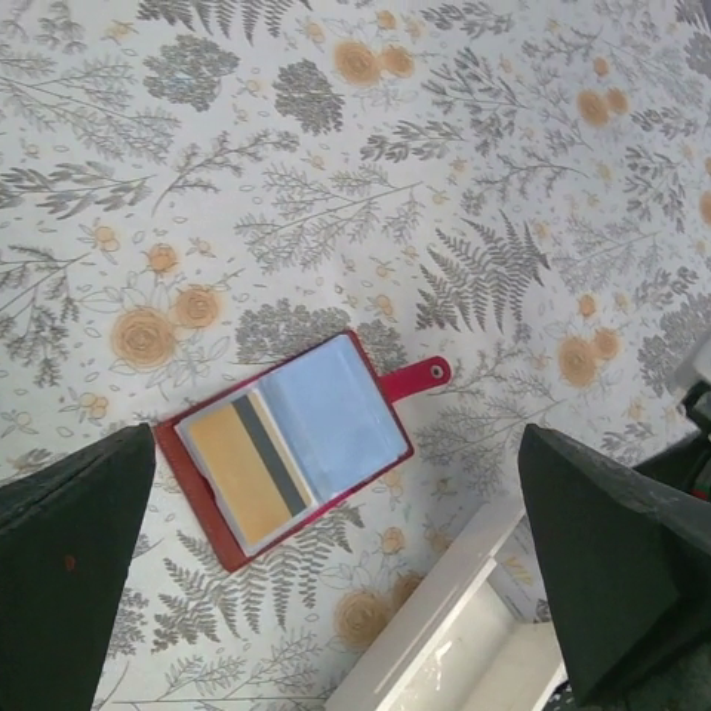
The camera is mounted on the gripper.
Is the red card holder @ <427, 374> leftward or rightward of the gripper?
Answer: right
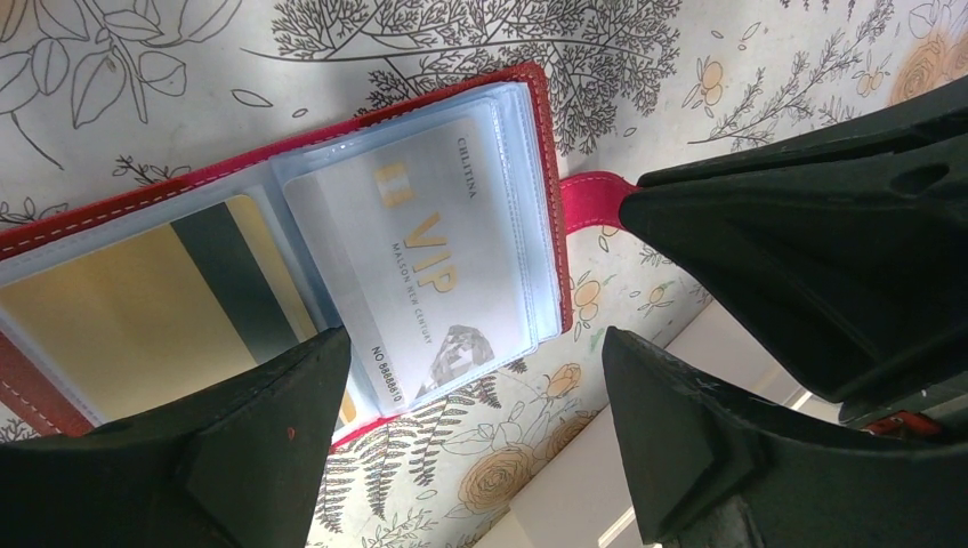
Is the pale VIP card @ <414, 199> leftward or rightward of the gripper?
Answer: left
